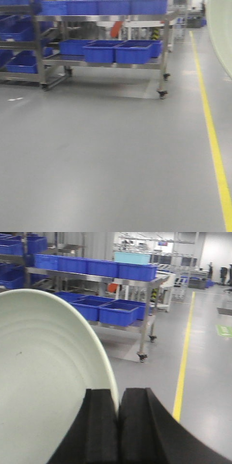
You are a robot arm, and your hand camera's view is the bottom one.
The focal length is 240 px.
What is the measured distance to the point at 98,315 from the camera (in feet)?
8.110

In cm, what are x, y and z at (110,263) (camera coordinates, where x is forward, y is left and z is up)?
(230.1, 4.9, 82.0)

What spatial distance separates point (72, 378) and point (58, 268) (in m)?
2.548

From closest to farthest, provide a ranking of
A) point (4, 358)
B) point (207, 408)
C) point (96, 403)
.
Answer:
point (96, 403) → point (4, 358) → point (207, 408)

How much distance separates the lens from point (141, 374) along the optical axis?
234.1 cm

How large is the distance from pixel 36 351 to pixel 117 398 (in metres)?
0.096

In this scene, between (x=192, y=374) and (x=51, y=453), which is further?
(x=192, y=374)

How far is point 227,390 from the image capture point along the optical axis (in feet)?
7.137

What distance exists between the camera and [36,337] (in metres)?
0.180

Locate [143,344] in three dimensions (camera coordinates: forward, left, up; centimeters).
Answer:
(248.7, -29.0, 3.8)

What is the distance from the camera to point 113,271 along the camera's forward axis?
2.322 meters

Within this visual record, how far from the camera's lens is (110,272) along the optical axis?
2.334 meters

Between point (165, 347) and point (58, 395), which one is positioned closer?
point (58, 395)

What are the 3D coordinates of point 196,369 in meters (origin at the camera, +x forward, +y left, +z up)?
(2.532, -0.854, -0.227)

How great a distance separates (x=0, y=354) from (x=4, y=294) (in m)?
0.049

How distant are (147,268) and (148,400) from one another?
2.282m

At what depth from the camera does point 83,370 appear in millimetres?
157

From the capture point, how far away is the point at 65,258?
7.940ft

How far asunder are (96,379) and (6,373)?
0.083m

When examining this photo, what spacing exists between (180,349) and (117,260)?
4.469ft

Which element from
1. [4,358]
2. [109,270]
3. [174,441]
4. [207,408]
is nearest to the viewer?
[174,441]

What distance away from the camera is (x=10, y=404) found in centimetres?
18.2
